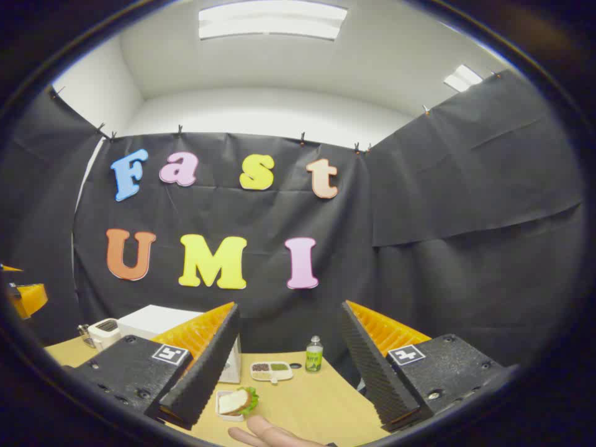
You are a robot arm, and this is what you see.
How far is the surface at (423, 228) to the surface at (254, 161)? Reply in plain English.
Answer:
Straight-line distance, the surface at (423, 228) to the surface at (254, 161): 98 centimeters.
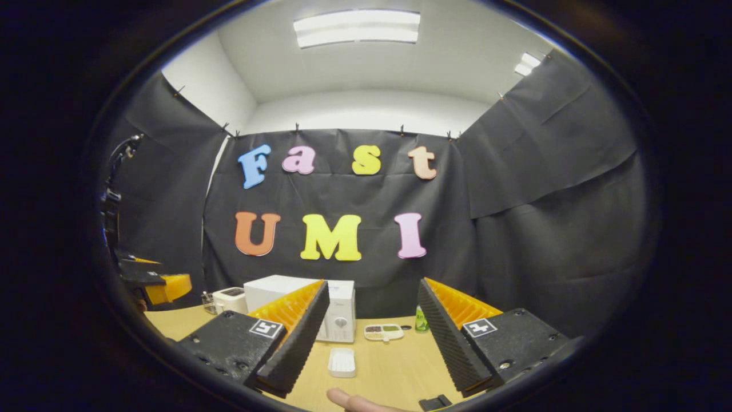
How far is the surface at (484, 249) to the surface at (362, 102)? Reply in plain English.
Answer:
Straight-line distance, the surface at (484, 249) to the surface at (362, 102): 201 centimeters.
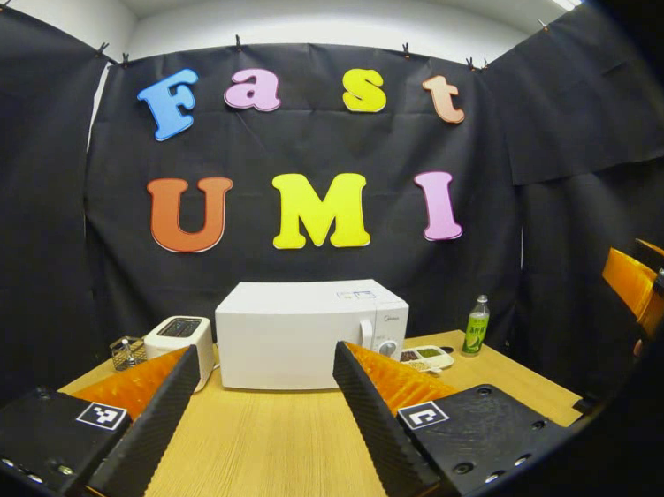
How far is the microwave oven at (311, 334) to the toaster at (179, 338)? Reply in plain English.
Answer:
Straight-line distance, the microwave oven at (311, 334) to the toaster at (179, 338): 28 centimeters.
